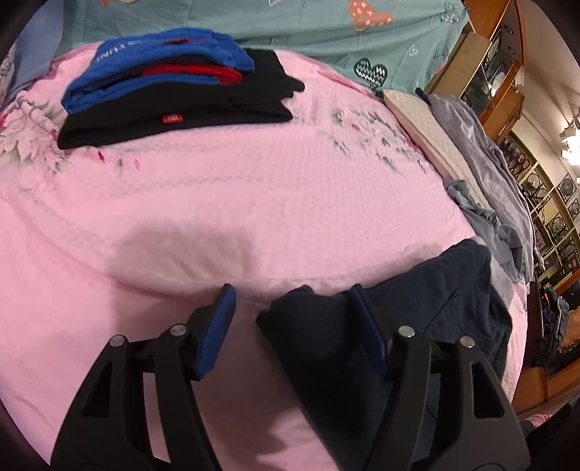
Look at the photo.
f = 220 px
Prompt: Tell me how far it is between point (272, 99) and point (331, 376). Use cm. No need to be exact. Write numbers in words.
Response: twenty-nine centimetres

Prompt: Point (112, 246) is how far from the camera in cm? No need to be exact. Write numbers in words.
Response: eleven centimetres

Prompt: In three-dimensional space, how far apart are point (326, 407) and point (112, 246) in cm? No need to be exact. Write numbers in words.
Response: sixteen centimetres

Prompt: How far back from the lens is point (215, 204) in cm? No need to be exact. Write numbers in words.
Response: sixteen centimetres

Prompt: If you measured straight from point (215, 204) to point (179, 175) with a ruler, what would you get in cm? No need to be exact. Write numbers in words.
Response: four centimetres

Prompt: Can you tell how far point (326, 407) is from the camera in cm? No need to be exact. Write numbers in words.
Response: nine centimetres

Prompt: Depth of point (331, 376) from the viewer in cm? No need to be exact. Write numbers in words.
Response: nine centimetres

Prompt: Looking at this photo, is point (216, 262) farther from the camera than point (272, 99)? Answer yes or no.
Response: no

